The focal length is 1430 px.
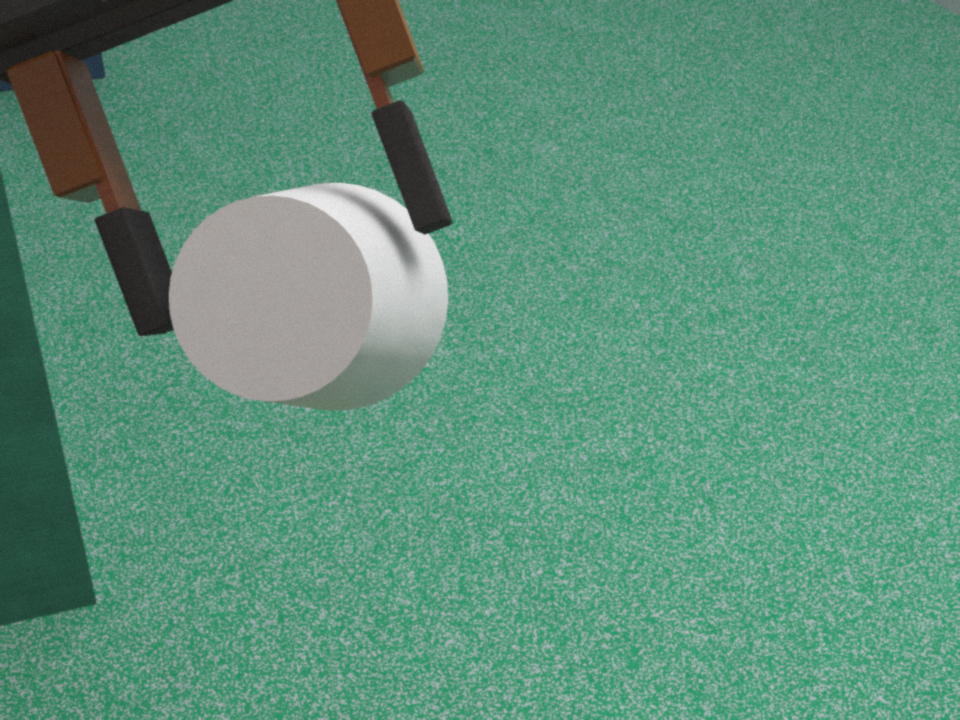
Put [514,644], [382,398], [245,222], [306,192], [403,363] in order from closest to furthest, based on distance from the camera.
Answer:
[245,222] → [306,192] → [403,363] → [382,398] → [514,644]

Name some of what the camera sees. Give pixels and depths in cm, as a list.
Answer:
- cup [310,297]: 34.5 cm

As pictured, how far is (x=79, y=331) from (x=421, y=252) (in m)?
1.804

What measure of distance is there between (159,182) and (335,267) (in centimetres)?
220.7

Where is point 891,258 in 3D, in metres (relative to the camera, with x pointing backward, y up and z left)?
(-2.304, 0.163, -0.663)

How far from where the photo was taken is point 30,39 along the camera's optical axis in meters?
0.388

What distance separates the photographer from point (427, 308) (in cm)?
41.3

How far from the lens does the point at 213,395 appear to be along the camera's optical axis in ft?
6.590

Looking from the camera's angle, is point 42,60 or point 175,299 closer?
point 175,299

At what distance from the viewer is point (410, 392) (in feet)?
6.622

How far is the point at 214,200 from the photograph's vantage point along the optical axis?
7.959ft

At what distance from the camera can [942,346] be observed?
83.35 inches

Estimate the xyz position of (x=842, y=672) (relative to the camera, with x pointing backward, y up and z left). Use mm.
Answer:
(-1623, -355, -411)

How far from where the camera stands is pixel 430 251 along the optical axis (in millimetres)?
432

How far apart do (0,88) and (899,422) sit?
1.776m

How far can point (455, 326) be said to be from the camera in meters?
2.145

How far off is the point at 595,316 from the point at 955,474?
57.4 cm

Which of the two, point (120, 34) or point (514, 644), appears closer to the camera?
point (120, 34)
